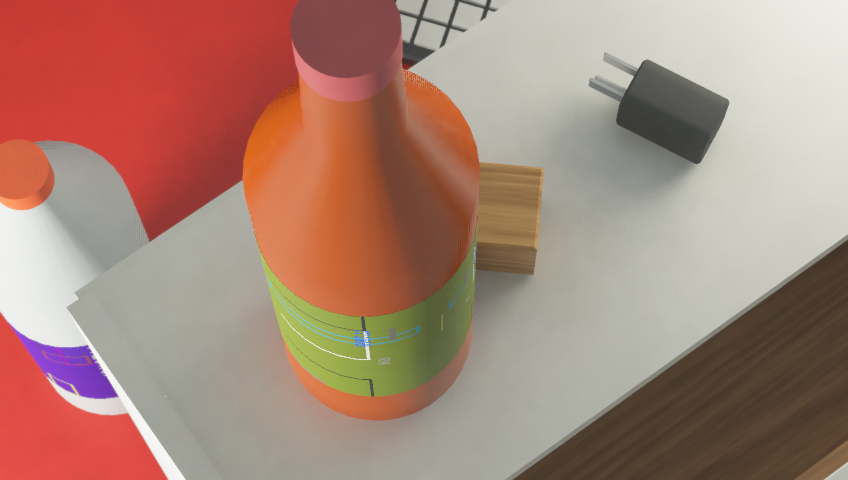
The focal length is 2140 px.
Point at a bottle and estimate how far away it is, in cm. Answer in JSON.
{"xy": [365, 215], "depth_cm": 65.1}
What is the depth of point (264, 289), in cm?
86.9
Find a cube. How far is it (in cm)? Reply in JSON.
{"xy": [508, 217], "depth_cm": 84.1}
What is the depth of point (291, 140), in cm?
64.6
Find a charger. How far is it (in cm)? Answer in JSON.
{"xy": [665, 107], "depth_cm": 86.2}
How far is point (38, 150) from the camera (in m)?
1.007
